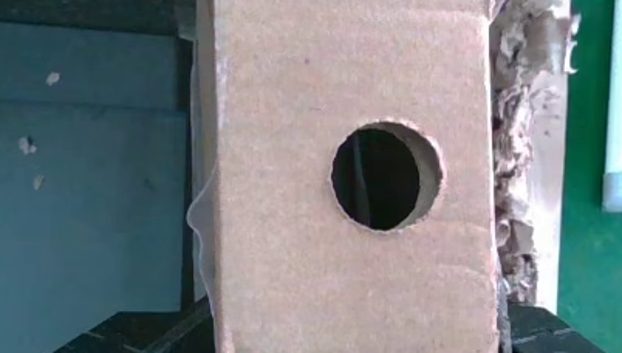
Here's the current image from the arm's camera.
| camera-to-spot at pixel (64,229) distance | 376mm |
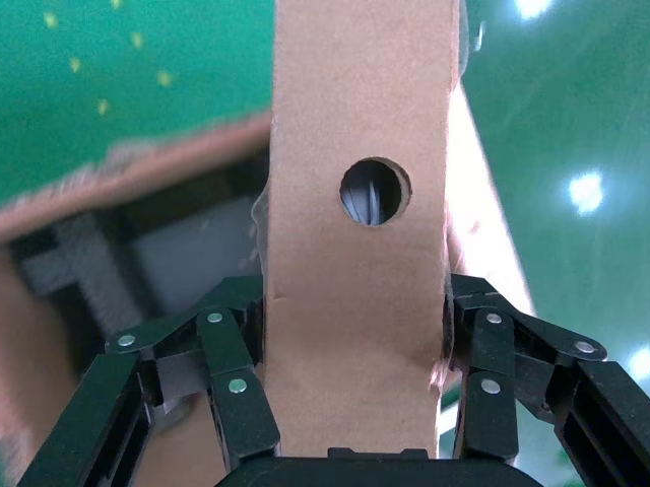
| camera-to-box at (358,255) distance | 121mm |
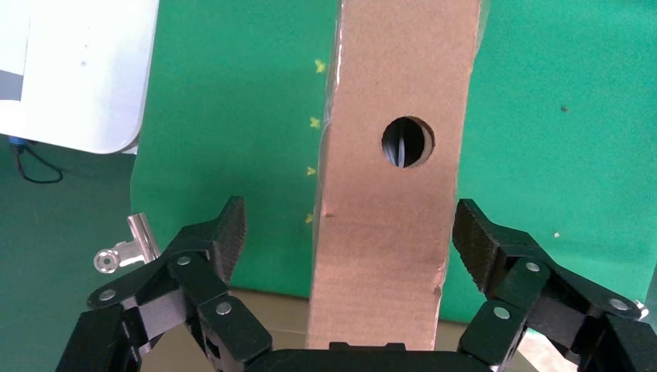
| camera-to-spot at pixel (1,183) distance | 415mm |
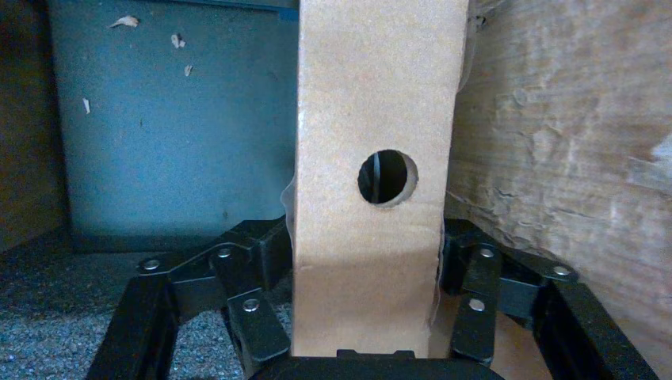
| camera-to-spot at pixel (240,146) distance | 265mm |
